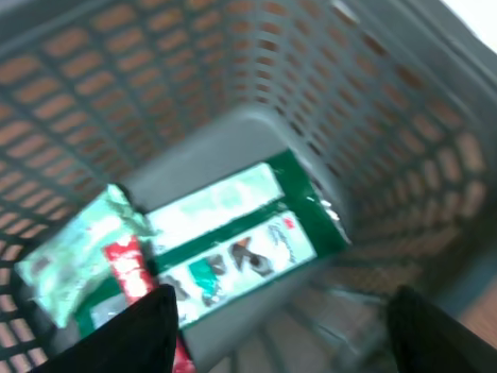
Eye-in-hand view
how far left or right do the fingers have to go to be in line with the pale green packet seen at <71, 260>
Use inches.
Left 8.5 in.
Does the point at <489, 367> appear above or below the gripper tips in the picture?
Below.
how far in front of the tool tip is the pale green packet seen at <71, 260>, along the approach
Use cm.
Approximately 21.1 cm.
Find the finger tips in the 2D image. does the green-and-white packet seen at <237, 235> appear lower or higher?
Higher.
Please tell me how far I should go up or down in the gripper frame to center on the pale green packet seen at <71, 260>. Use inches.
Down 6.2 in.
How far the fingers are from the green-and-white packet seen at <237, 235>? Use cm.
Approximately 30.8 cm.
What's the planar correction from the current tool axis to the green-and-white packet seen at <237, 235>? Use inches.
Left 2.0 in, then down 6.2 in.
